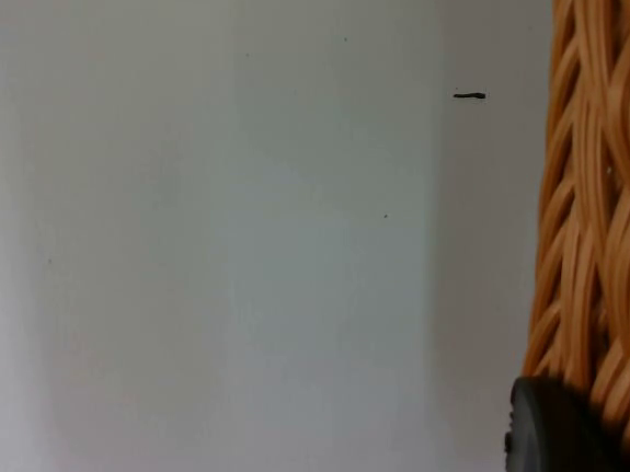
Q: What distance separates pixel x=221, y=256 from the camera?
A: I'd say 0.243 m.
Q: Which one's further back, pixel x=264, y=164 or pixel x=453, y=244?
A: Farther: pixel x=453, y=244
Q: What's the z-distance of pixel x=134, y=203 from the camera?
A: Looks like 0.227 m.
